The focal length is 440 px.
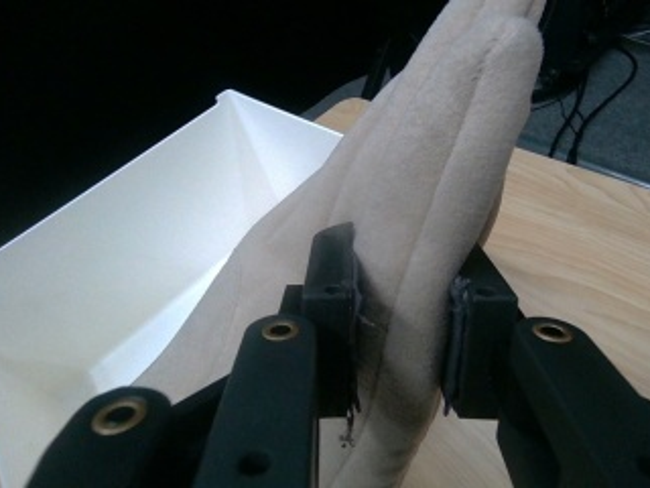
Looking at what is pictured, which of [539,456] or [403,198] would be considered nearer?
[539,456]

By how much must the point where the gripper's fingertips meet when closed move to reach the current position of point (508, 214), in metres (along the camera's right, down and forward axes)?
(0.154, -0.033, 0.284)

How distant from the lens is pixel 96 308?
1.282ft

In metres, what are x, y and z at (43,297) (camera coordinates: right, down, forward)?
(-0.222, 0.043, 0.359)

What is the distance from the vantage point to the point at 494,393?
0.251 feet

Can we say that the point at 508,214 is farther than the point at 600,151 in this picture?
No

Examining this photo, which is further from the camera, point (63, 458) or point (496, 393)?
point (496, 393)

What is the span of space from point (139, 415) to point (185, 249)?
0.378m

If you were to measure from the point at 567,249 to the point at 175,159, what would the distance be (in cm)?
33.7

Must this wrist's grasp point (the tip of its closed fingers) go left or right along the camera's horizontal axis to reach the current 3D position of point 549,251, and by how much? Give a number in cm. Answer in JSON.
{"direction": "right", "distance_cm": 17.3}

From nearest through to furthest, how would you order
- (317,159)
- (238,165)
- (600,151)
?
1. (317,159)
2. (238,165)
3. (600,151)

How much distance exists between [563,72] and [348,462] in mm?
1684

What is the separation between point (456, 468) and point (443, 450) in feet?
0.042

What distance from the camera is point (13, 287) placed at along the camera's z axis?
0.343 meters

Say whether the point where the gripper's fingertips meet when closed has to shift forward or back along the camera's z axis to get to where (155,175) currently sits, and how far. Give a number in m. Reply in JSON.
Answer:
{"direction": "forward", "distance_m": 0.264}

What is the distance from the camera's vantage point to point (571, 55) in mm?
1374

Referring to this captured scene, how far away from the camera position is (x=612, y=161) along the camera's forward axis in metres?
1.209

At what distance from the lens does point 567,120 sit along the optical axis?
4.484 ft

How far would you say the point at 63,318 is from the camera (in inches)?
14.80

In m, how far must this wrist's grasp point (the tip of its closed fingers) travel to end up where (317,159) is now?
0.241

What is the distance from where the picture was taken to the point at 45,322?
36.8cm

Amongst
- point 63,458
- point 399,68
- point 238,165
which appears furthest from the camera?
point 399,68

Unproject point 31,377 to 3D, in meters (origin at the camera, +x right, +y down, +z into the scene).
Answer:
(-0.243, 0.111, 0.377)

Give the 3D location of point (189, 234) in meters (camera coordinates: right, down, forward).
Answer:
(-0.125, -0.009, 0.419)

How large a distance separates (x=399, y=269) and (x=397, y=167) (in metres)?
0.019

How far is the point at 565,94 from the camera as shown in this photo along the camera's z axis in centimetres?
146.1

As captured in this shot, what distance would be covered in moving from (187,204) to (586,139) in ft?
4.280
